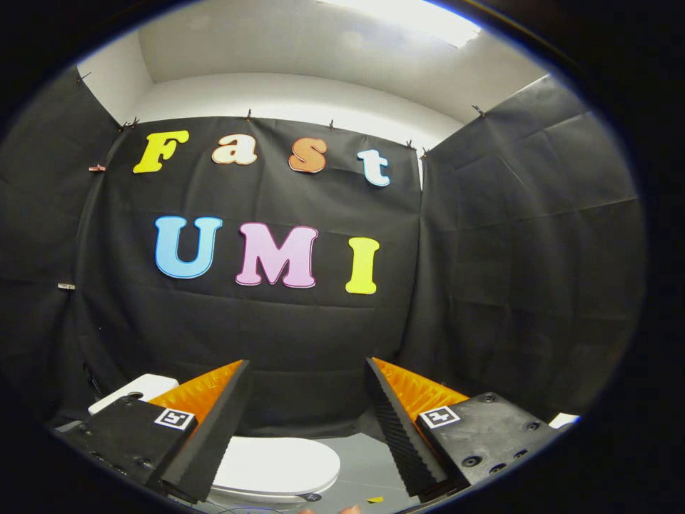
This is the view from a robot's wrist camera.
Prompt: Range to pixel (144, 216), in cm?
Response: ~80.1 cm

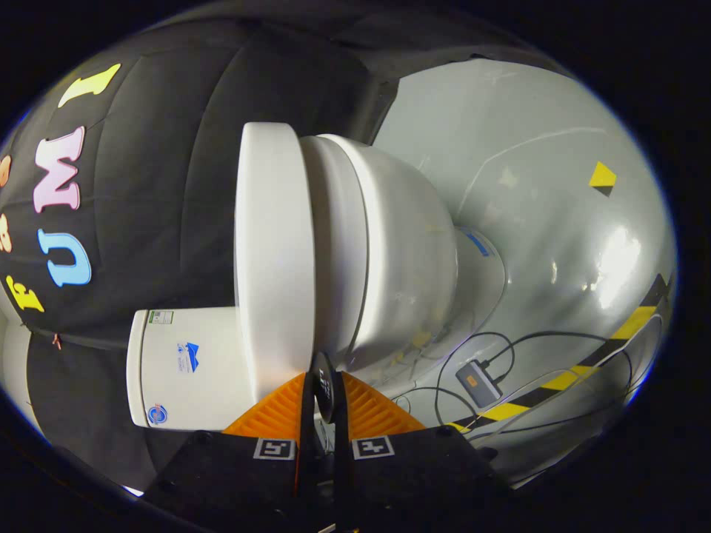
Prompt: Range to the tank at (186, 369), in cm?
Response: ~34.7 cm

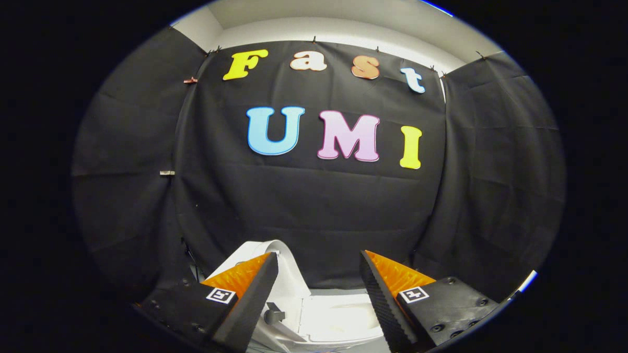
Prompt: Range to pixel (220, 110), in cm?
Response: ~88.2 cm

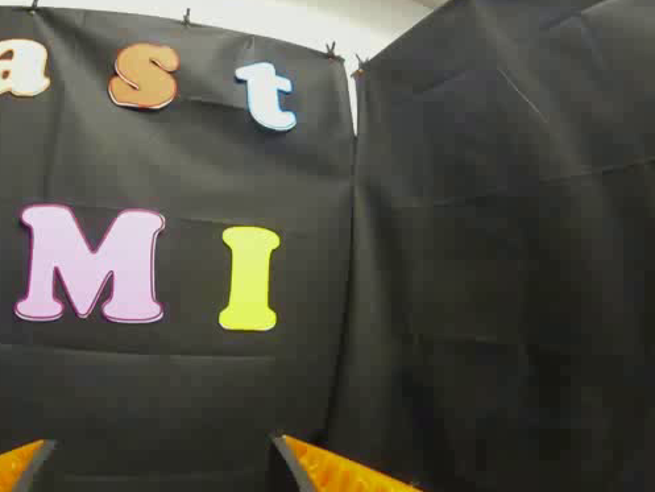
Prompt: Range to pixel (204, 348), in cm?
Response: ~102.0 cm

